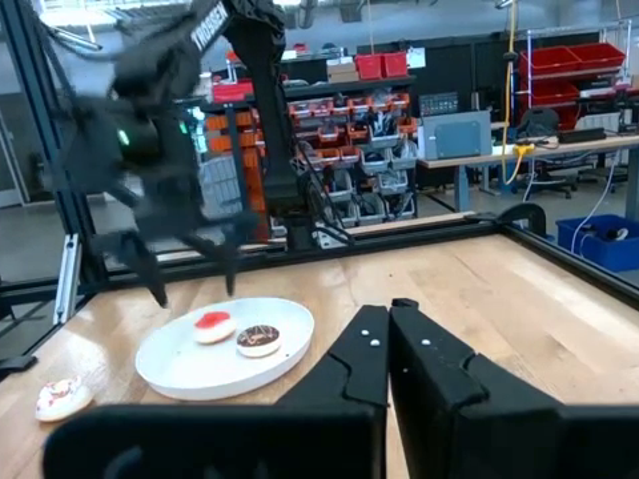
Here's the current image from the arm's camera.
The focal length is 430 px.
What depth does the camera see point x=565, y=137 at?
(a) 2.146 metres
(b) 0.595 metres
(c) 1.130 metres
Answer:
a
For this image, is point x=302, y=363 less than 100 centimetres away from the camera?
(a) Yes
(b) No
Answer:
a
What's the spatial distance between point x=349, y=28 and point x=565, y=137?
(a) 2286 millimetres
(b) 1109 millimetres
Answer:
a
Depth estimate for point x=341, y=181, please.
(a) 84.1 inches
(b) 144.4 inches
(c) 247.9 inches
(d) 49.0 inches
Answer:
a
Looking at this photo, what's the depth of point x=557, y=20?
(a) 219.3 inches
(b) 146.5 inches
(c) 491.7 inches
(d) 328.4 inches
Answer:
b
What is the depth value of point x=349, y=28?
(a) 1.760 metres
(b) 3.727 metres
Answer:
b
